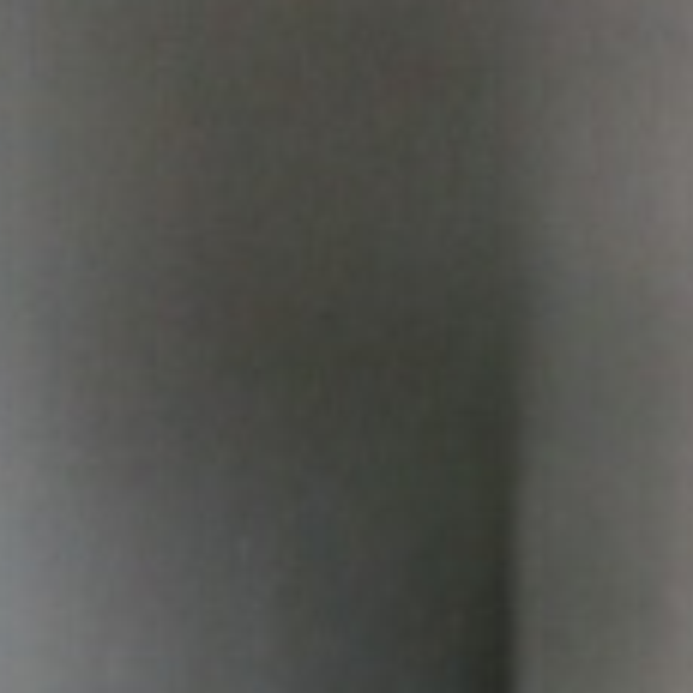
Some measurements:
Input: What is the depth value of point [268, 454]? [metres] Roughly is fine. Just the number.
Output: 0.11
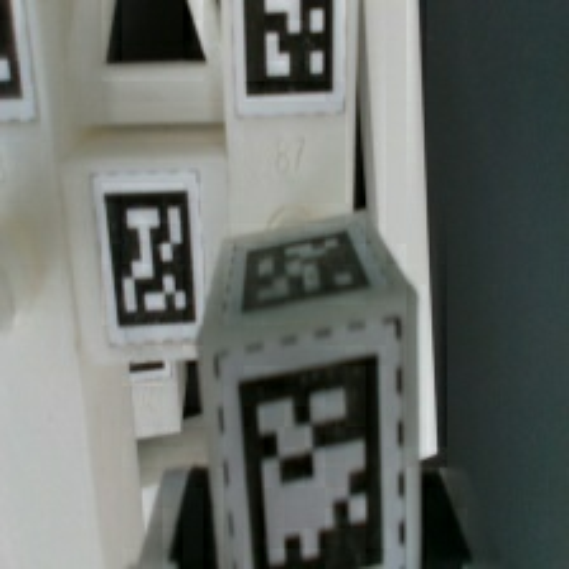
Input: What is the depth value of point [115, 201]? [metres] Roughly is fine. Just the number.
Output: 0.10
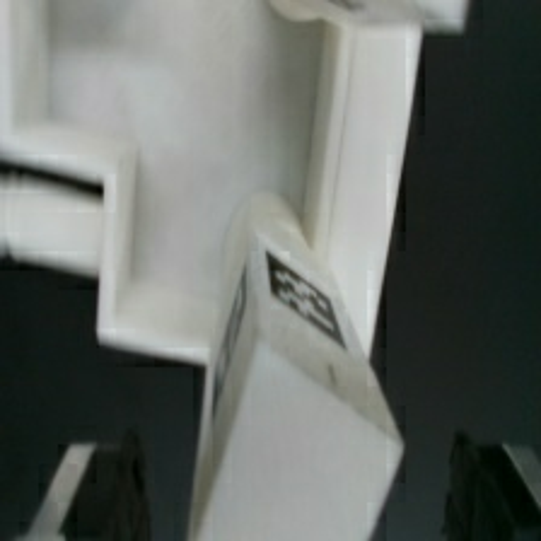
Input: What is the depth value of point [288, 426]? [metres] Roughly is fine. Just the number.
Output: 0.07
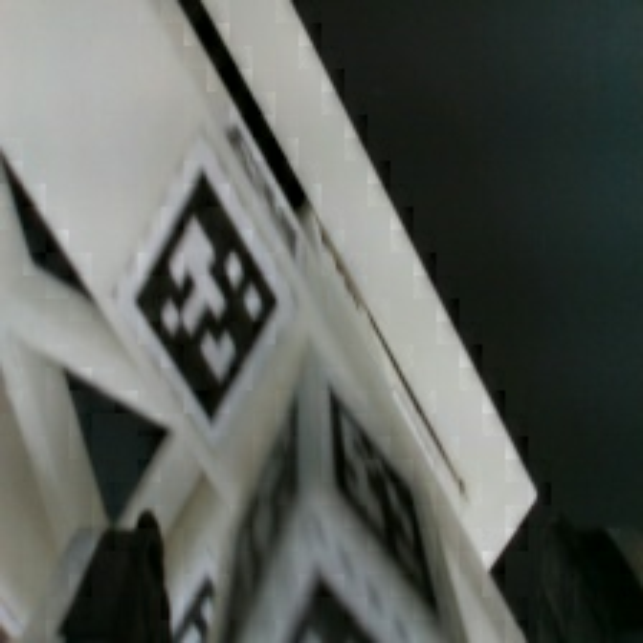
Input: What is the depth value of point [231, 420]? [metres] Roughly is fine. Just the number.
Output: 0.09
